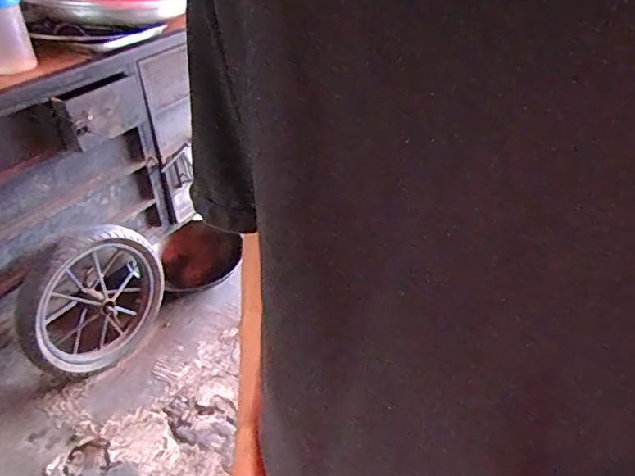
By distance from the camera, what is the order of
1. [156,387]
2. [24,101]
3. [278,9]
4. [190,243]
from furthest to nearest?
[190,243], [156,387], [24,101], [278,9]

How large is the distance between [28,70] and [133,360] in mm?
874

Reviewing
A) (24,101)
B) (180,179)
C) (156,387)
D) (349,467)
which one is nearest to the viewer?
(349,467)

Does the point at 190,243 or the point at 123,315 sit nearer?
the point at 123,315

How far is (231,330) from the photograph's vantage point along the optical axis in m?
1.73

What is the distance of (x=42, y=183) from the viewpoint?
1.36 meters

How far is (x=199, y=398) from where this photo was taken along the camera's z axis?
152.2cm

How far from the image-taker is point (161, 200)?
1726 millimetres

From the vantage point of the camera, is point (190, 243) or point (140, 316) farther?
point (190, 243)

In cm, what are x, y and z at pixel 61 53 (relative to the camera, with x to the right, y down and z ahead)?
(-66.7, -47.8, 136.6)

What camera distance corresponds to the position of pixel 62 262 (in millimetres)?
1394

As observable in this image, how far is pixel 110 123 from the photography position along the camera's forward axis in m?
1.42

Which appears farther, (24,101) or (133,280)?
(133,280)

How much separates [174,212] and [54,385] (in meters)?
0.65

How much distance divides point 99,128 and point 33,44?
0.843ft

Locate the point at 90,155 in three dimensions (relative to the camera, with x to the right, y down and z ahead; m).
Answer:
(-0.626, -0.226, 1.439)

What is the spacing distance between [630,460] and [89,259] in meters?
1.59

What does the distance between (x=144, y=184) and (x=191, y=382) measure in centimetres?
63.5

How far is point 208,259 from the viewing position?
2.08 metres

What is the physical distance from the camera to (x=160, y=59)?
1543mm

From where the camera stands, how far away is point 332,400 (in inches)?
11.55

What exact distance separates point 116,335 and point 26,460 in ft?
1.32

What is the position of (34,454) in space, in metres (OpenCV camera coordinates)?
(-0.757, 0.582, 1.387)
